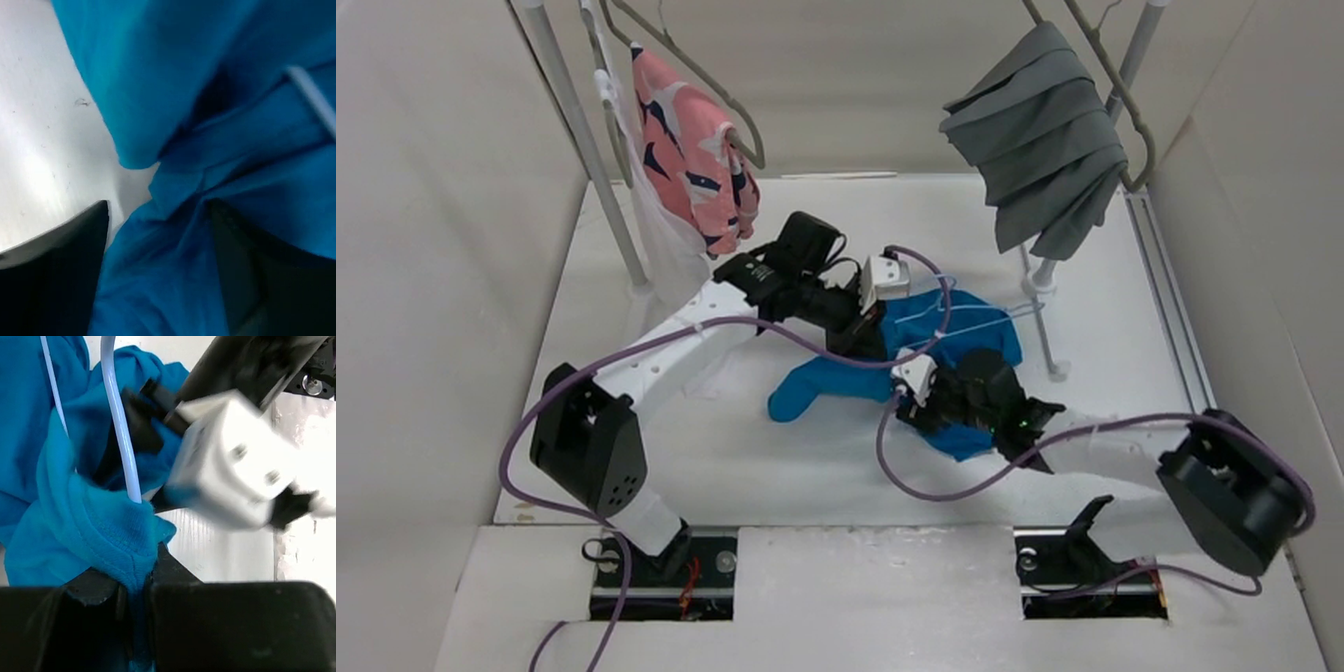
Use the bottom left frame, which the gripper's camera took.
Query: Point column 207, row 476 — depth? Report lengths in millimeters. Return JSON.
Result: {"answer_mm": 119}
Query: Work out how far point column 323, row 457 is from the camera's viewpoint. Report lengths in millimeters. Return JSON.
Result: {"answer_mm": 396}
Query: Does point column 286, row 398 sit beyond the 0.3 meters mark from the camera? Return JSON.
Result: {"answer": true}
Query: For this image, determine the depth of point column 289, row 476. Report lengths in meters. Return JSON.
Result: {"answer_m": 0.128}
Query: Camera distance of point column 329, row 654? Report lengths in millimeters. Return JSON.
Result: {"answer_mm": 30}
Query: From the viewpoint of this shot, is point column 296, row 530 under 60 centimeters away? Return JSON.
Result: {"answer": true}
